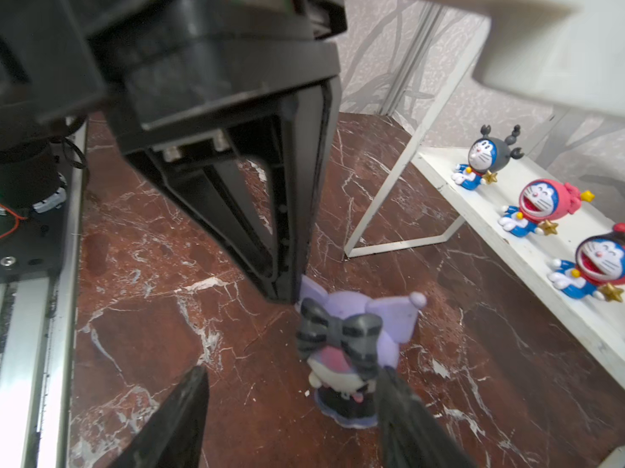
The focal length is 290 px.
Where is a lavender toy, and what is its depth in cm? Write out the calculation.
Position in the image: (354, 330)
Edge pixels: (298, 347), (397, 362)
Size in the image = √((397 − 298)² + (362 − 347)²) = 100 px
True size ≈ 3.5 cm
Depth = focal length × true size / size in the image = 290 × 3.5 / 100 = 10.2 cm
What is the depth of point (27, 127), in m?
0.234
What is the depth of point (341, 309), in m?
0.107
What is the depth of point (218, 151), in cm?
8.9
